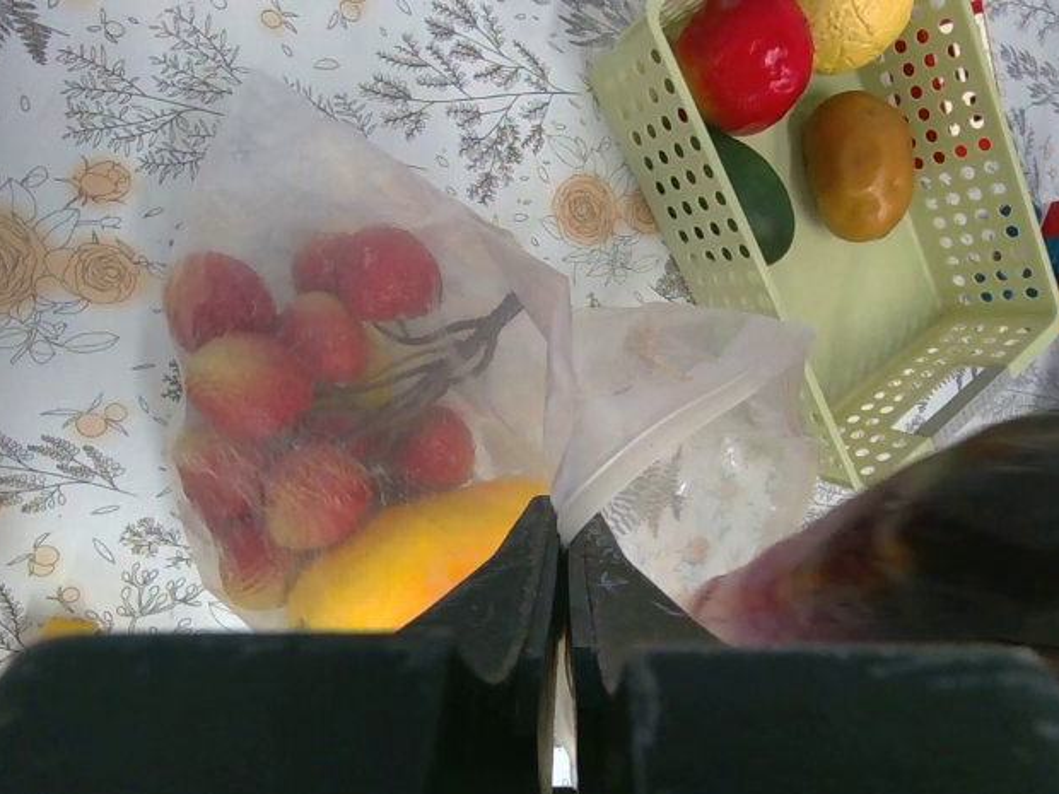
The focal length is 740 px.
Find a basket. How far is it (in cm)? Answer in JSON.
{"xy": [930, 306], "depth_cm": 53.5}
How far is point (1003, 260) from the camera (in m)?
0.483
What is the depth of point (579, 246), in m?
0.417
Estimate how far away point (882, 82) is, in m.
0.480
